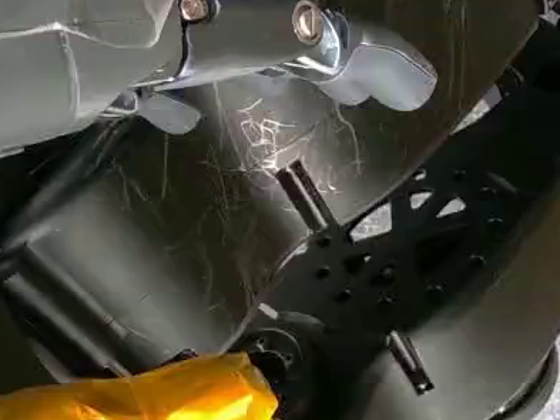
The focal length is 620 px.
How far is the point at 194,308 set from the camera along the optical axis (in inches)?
8.15

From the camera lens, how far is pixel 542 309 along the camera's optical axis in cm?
32.5

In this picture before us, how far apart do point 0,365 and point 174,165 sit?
0.078 metres

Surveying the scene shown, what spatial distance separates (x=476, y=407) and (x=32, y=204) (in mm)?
253

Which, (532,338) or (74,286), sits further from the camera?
(532,338)

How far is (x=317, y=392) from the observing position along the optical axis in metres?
0.289

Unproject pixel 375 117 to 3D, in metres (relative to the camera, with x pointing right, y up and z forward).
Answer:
(0.035, 0.033, 0.226)

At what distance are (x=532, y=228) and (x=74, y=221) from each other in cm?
22.9

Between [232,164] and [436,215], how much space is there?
0.163 m

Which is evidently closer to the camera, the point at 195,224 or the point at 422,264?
the point at 195,224

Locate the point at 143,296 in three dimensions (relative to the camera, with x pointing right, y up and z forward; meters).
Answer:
(-0.044, -0.028, 0.195)

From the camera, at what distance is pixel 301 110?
0.213 m

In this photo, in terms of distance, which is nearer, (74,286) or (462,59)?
(74,286)

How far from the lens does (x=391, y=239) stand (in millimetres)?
339

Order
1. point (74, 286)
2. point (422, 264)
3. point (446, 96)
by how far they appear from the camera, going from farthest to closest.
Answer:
point (422, 264), point (446, 96), point (74, 286)

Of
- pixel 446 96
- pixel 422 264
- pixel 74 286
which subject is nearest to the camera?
pixel 74 286

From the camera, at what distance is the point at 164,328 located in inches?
7.98

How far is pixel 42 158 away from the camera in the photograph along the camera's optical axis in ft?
0.609

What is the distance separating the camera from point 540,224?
12.29 inches

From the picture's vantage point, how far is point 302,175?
0.743ft

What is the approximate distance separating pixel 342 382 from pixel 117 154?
0.167m

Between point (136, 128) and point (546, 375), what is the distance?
0.288m

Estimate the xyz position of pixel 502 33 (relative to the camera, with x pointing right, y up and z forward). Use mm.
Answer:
(90, 71, 255)
